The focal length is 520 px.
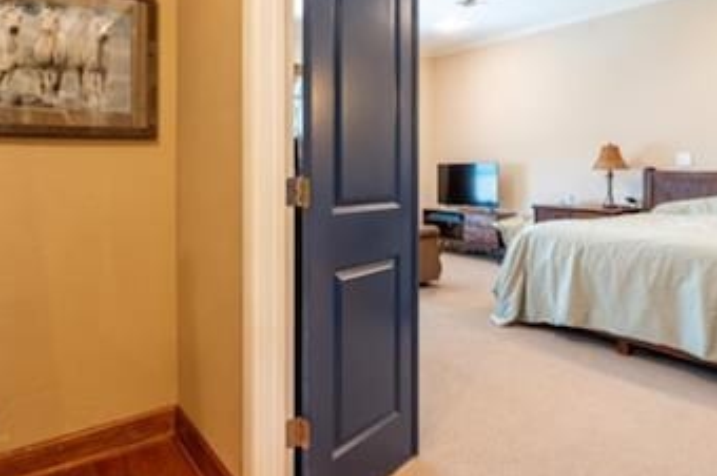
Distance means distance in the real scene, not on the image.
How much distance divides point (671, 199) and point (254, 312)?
4902mm

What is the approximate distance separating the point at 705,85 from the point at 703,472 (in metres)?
4.00

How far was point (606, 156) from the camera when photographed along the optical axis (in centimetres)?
531

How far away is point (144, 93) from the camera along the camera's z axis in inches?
74.1

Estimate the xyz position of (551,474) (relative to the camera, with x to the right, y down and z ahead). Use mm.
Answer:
(695, 847, 2114)

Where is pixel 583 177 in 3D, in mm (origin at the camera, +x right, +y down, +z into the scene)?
(2437, -709, 5876)

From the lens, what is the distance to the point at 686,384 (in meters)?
2.96

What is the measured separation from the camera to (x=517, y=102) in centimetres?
634

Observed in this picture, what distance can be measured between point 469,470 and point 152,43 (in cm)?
201

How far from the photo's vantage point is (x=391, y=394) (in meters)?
2.00

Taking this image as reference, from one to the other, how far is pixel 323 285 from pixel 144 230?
0.83 meters

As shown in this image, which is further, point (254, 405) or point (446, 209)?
point (446, 209)

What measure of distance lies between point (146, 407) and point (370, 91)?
4.87ft

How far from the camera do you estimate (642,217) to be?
4.12m

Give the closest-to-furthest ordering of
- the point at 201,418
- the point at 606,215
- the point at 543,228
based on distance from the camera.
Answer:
the point at 201,418
the point at 543,228
the point at 606,215

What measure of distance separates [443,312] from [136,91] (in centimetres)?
298

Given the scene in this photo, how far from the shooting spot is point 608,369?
3136mm

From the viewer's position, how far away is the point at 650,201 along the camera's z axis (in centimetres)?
528

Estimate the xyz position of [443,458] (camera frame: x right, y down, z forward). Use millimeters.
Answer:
(317, 830, 2187)

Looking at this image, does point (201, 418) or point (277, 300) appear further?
point (201, 418)

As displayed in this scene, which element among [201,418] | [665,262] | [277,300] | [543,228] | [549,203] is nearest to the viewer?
[277,300]

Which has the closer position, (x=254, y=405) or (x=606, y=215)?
(x=254, y=405)

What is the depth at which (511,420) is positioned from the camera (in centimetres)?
253
